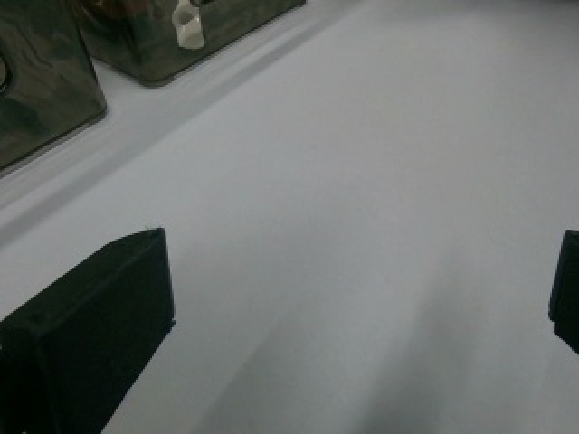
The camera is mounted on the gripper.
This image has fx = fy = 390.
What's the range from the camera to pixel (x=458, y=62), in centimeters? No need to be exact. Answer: 24 cm
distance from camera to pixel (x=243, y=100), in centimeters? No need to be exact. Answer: 21 cm
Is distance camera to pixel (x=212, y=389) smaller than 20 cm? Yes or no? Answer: yes
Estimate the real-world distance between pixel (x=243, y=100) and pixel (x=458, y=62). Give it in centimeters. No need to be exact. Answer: 14 cm
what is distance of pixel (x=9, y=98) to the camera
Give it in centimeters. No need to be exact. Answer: 16 cm
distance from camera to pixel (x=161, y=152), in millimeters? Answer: 185 mm
